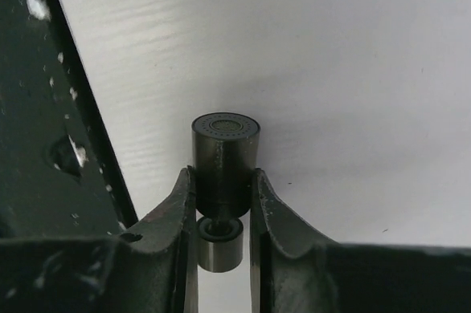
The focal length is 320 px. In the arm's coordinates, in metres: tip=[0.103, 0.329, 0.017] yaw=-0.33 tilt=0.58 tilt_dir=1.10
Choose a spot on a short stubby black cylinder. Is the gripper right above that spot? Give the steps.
Short stubby black cylinder: at (225, 137)
Going straight down, the gripper lands at: (227, 170)
Offset right in the picture ≈ -0.003 m
Offset up in the picture ≈ 0.027 m
Picture right, in the arm's axes = (cos(yaw), sin(yaw)) = (cos(-0.33), sin(-0.33)) = (0.946, -0.324)
Picture up, in the arm's axes = (-sin(yaw), cos(yaw)) = (0.324, 0.946)
Move = offset right × picture right + offset up × picture up = -0.003 × (0.946, -0.324) + 0.027 × (0.324, 0.946) = (0.006, 0.027) m
Goal = tip + move = (0.103, 0.329) + (0.006, 0.027) = (0.109, 0.356) m
Length of the move = √(0.006² + 0.027²) = 0.028 m
Lined up (within 0.02 m)? 0.028 ≥ 0.02, so no
